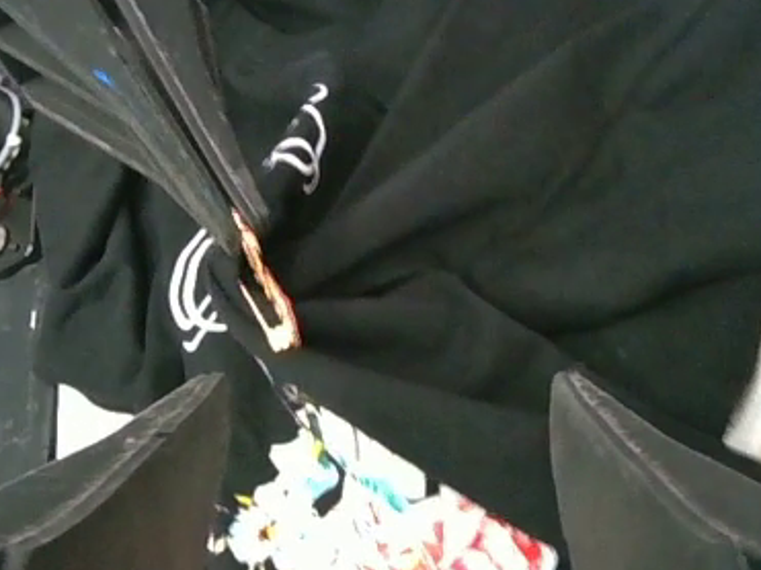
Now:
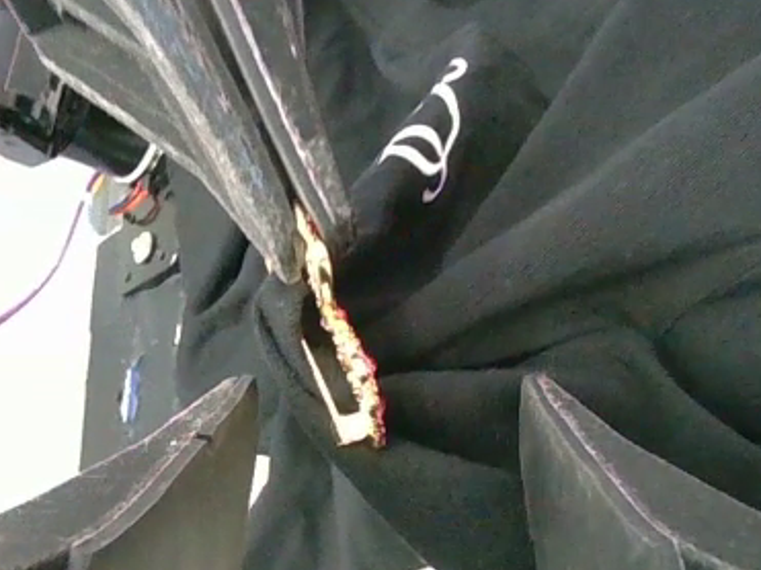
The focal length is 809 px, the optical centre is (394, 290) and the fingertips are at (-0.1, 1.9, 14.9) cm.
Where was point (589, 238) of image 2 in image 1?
[418, 209]
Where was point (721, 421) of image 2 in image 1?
[515, 322]
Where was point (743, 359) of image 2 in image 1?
[518, 282]
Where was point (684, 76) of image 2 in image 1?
[475, 93]
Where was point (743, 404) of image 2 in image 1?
[523, 310]
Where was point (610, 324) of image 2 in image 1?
[431, 265]
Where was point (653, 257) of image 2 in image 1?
[455, 219]
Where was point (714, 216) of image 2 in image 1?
[495, 190]
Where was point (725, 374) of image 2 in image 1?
[509, 292]
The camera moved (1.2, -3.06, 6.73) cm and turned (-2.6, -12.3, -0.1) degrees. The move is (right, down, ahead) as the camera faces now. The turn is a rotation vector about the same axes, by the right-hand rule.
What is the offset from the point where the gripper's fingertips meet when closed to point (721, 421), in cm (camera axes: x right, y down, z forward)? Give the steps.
In image 1: (515, 322)
Lens distortion: small
Without the rotation = (515, 322) rotated by (2.6, 12.3, 0.1) degrees = (701, 286)
Shift in y = 286 - 421 = -135 px
Pixels from centre = 286 - 290 = -4 px
Depth = (focal length · move down - pixels from centre · move ahead) / shift = (809 · (-3.06) - (-4) · 6.73) / (-135) = (-2475.54 - (-26.92)) / (-135) = -2448.62 / (-135) = 18.1 cm
Right of the camera = (x - centre x) · depth / focal length = (721 - 394) · 18.1 / 809 = 7.3 cm
Down from the camera = (y - centre y) · depth / focal length = (421 - 290) · 18.1 / 809 = 2.9 cm
Offset = (right, down, depth) - fingertips = (7.3, 2.9, 18.1) - (-0.1, 1.9, 14.9) = (7.4, 1.0, 3.2) cm
Between the fingers? no
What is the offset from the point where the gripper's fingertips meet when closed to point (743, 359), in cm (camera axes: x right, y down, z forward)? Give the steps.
In image 1: (518, 282)
Lens distortion: small
Without the rotation = (518, 282) rotated by (2.6, 12.3, 0.1) degrees = (705, 244)
Shift in y = 244 - 359 = -115 px
Pixels from centre = 244 - 290 = -46 px
Depth = (focal length · move down - pixels from centre · move ahead) / shift = (809 · (-3.06) - (-46) · 6.73) / (-115) = (-2475.54 - (-309.58)) / (-115) = -2165.96 / (-115) = 18.8 cm
Right of the camera = (x - centre x) · depth / focal length = (743 - 394) · 18.8 / 809 = 8.1 cm
Down from the camera = (y - centre y) · depth / focal length = (359 - 290) · 18.8 / 809 = 1.6 cm
Offset = (right, down, depth) - fingertips = (8.1, 1.6, 18.8) - (-0.1, 1.9, 14.9) = (8.2, -0.3, 3.9) cm
Between the fingers? no
